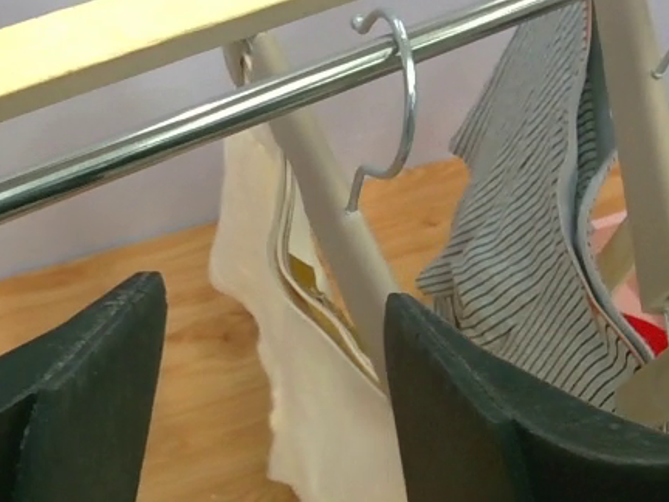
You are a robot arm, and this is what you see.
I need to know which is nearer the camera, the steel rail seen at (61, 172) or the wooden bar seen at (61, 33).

wooden bar

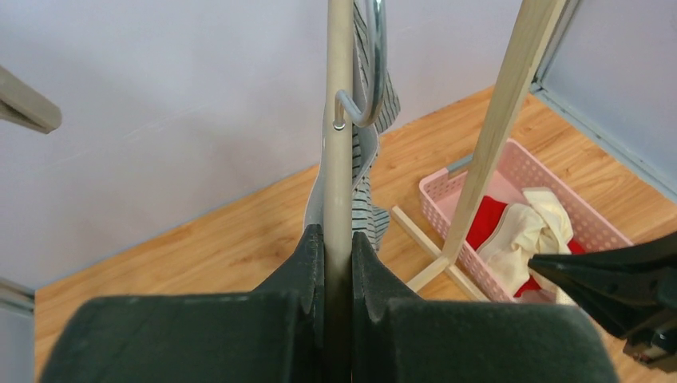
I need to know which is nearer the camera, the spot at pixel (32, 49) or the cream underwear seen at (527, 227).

spot at pixel (32, 49)

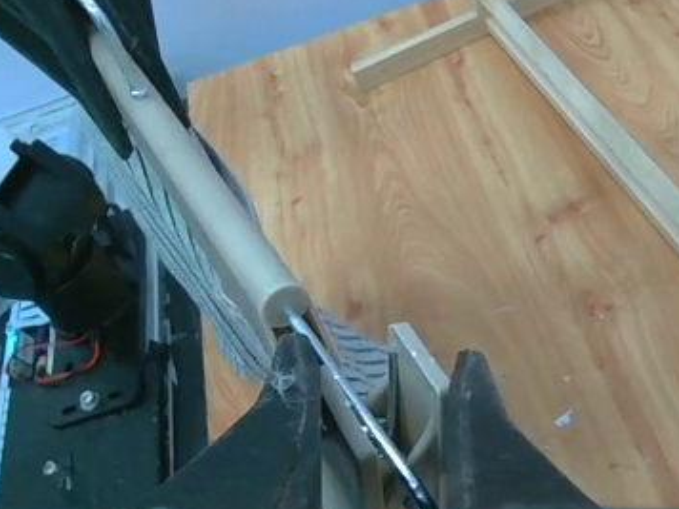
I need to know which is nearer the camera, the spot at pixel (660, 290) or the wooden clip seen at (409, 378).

wooden clip seen at (409, 378)

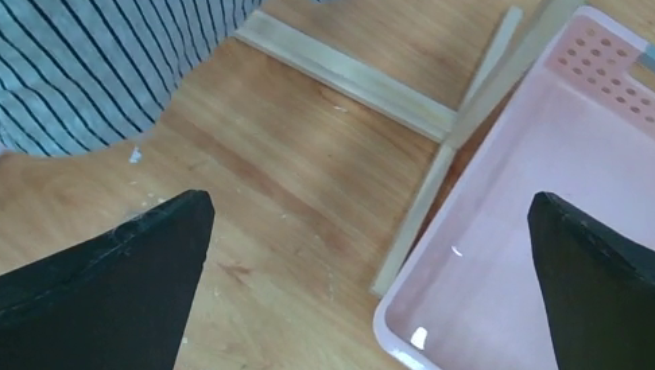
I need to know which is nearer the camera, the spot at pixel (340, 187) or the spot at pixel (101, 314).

spot at pixel (101, 314)

